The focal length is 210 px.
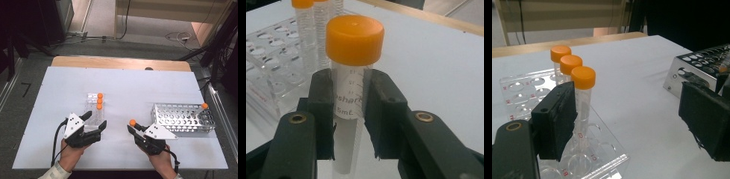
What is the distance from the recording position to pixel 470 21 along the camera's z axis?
220.4 cm

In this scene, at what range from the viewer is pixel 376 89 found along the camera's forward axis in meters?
0.080

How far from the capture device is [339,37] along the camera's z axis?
0.062 metres

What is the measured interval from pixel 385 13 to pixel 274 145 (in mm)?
457

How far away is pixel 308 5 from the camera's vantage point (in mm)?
189

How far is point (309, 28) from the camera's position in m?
0.211

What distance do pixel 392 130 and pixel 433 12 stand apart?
250.6 centimetres

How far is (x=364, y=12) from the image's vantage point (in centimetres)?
46.9

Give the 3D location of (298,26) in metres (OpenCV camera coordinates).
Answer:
(-0.067, -0.065, 0.205)

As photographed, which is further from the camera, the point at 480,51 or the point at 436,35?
the point at 436,35

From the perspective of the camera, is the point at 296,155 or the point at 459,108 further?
the point at 459,108

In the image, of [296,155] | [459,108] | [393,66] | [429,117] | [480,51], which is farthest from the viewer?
[480,51]

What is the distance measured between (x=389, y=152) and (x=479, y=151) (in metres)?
0.181

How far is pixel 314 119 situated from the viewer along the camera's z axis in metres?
0.066

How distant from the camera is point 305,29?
0.685 feet

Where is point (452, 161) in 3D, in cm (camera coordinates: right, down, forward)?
(2.1, 1.8, 5.5)

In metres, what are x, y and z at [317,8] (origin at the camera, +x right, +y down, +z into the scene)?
(-0.049, -0.083, 0.208)

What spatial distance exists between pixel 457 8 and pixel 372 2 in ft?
7.317

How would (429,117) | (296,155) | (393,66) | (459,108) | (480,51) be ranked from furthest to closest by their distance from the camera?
(480,51) → (393,66) → (459,108) → (429,117) → (296,155)

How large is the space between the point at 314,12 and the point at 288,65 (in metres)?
0.061

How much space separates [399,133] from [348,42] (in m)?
0.040

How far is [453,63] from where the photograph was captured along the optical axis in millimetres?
341

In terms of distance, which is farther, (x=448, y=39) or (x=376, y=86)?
(x=448, y=39)
